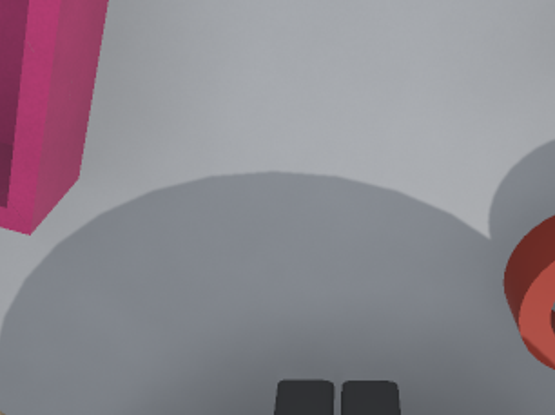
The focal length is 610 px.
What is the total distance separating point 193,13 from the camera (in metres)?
0.159

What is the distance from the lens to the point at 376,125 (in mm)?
168

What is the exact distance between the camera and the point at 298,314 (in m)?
0.201

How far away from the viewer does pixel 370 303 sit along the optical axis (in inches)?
7.74

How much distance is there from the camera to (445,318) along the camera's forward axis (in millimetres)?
197

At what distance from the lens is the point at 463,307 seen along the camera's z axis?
19.4cm

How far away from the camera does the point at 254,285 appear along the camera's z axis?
19.7 cm

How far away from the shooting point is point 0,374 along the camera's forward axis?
0.224m
